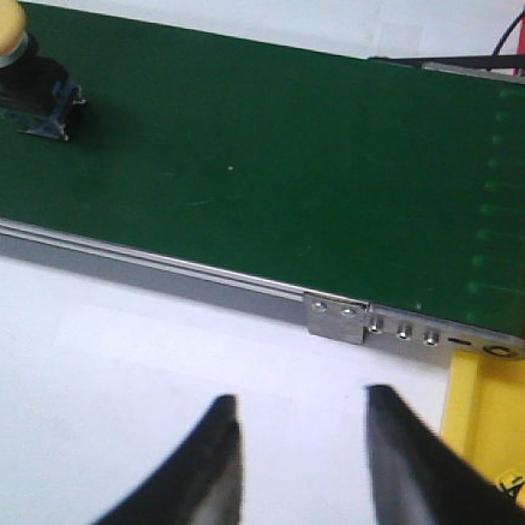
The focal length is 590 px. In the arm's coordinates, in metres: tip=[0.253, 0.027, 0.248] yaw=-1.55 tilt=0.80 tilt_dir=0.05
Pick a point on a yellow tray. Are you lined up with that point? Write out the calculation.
Yellow tray: at (513, 413)
Where the gripper would land if it went straight down: (328, 511)
Offset right in the image ~ 0.107 m
Offset up in the image ~ 0.050 m
Image right, in the arm's axes = (cos(yaw), sin(yaw)) = (cos(-1.55), sin(-1.55)) = (0.021, -1.000)
Image up, in the arm's axes = (-sin(yaw), cos(yaw)) = (1.000, 0.021)
Move = offset right * image right + offset up * image up = 0.107 * (0.021, -1.000) + 0.050 * (1.000, 0.021) = (0.052, -0.106) m
Target = tip + move = (0.253, 0.027) + (0.052, -0.106) = (0.305, -0.079) m
Length of the move = sqrt(0.052**2 + (-0.106)**2) = 0.118 m
Lined up (within 0.02 m)? 0.118 >= 0.02, so no
